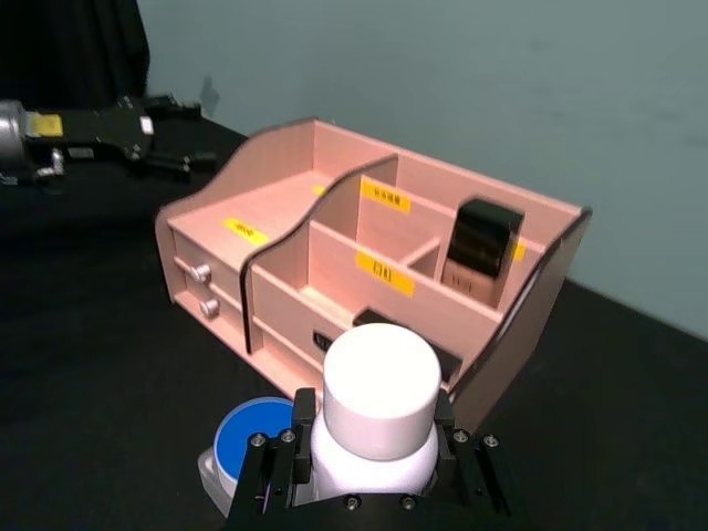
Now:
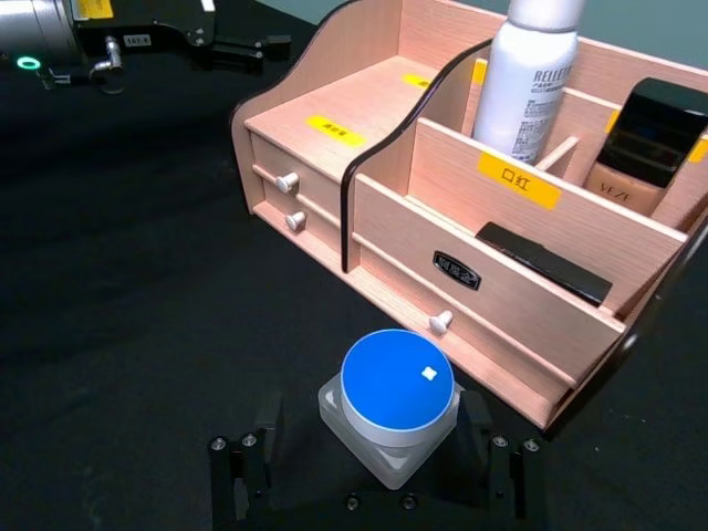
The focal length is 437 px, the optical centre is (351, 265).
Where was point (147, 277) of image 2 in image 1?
[62, 358]
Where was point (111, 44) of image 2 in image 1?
[56, 155]
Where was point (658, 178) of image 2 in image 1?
[491, 272]
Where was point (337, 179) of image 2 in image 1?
[237, 270]
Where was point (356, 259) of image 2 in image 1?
[259, 342]
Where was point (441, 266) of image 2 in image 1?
[319, 344]
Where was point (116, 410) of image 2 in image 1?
[0, 489]
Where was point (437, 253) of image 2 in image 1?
[314, 332]
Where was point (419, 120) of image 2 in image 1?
[311, 223]
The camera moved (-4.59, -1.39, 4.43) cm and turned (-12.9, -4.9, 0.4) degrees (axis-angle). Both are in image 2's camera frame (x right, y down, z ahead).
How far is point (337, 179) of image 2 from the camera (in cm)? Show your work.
Same point in image 1: (237, 270)
Lens distortion: small
With the camera's turn undone = (237, 270) rotated by (12.9, 4.9, -0.4) degrees = (274, 172)
Shift in x = 274 − 337 = -63 px
Pixels from centre = 274 − 351 = -77 px
Depth = (focal length × move right − pixels from centre × move ahead) ÷ shift = (437 × (-4.59) − (-77) × 4.43) ÷ (-63) = (-2005.83 − (-341.11)) ÷ (-63) = -1664.72 ÷ (-63) = 26.4 cm
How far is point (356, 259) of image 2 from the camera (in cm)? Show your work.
Same point in image 1: (259, 342)
Lens distortion: small
With the camera's turn undone = (259, 342) rotated by (12.9, 4.9, -0.4) degrees = (299, 243)
Shift in x = 299 − 356 = -57 px
Pixels from centre = 299 − 351 = -52 px
Depth = (focal length × move right − pixels from centre × move ahead) ÷ shift = (437 × (-4.59) − (-52) × 4.43) ÷ (-57) = (-2005.83 − (-230.36)) ÷ (-57) = -1775.47 ÷ (-57) = 31.1 cm
